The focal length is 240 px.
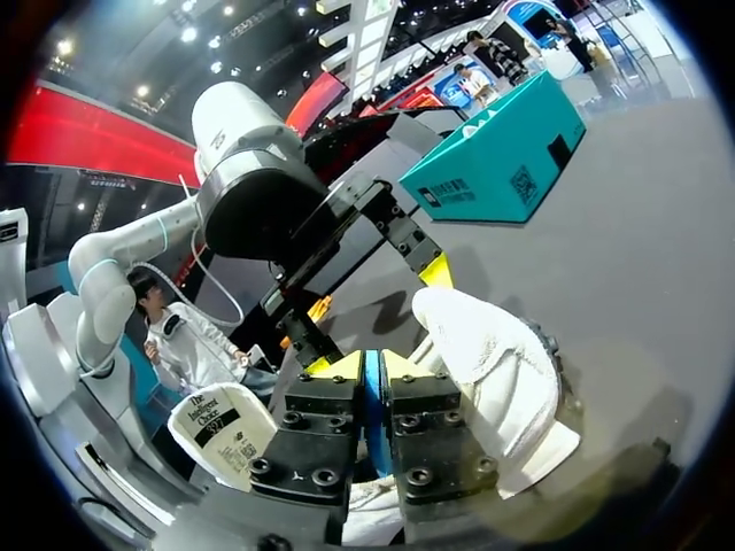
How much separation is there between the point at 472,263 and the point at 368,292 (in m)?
0.324

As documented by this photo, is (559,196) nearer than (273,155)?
No

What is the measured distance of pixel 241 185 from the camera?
10.6 cm

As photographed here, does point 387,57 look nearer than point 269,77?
No

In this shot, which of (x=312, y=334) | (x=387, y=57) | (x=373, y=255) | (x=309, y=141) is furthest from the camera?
(x=387, y=57)

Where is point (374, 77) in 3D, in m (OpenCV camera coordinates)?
(0.065, -5.477, 5.599)

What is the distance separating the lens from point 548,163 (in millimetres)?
277

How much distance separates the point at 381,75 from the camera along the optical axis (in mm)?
5615

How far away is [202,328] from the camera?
125.4cm

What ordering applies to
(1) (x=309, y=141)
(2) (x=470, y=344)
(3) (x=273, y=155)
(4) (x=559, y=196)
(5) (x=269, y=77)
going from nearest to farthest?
(2) (x=470, y=344) < (3) (x=273, y=155) < (4) (x=559, y=196) < (1) (x=309, y=141) < (5) (x=269, y=77)

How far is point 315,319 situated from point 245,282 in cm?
206.4

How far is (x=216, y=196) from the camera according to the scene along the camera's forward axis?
0.104m

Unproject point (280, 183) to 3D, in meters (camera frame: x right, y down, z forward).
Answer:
(-0.051, -0.045, 0.122)

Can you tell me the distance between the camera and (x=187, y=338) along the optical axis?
1141 millimetres

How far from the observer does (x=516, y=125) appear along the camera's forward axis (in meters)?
0.257

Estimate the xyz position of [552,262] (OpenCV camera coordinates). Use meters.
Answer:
(0.185, -0.003, 0.200)

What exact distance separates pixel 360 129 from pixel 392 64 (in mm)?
5455

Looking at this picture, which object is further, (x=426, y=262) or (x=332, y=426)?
(x=426, y=262)

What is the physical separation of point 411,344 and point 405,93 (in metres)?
7.301

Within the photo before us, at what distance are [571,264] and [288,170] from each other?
0.822 ft

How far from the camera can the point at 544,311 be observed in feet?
0.563

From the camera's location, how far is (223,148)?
0.164 metres

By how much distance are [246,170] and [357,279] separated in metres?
0.693
